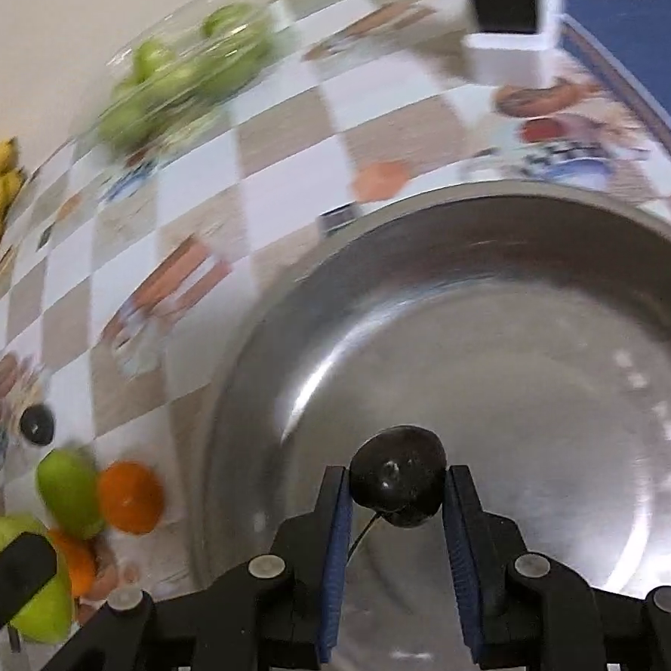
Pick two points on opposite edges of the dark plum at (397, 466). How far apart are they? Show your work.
Physical size ~ 2.7 cm
Edge pixels: (391, 523), (402, 425)
Apparent size = sqrt((402 - 391)**2 + (523 - 425)**2) = 99 px
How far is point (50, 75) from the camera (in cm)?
31.9
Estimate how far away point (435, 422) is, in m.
0.180
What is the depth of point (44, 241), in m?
0.323
